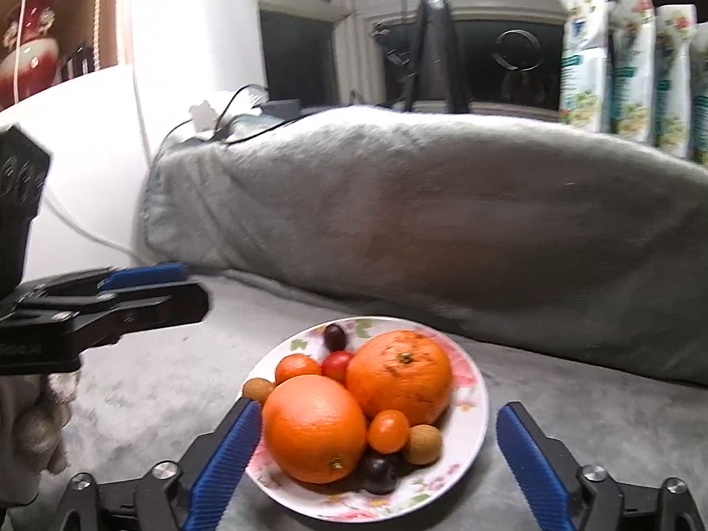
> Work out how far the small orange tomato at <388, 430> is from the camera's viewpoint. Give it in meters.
That's 0.177 m.
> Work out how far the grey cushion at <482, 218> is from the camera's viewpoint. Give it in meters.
That's 0.232 m.
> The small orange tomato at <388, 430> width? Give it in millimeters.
Around 24 mm, I'd say.
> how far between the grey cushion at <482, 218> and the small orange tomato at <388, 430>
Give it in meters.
approx 0.165 m
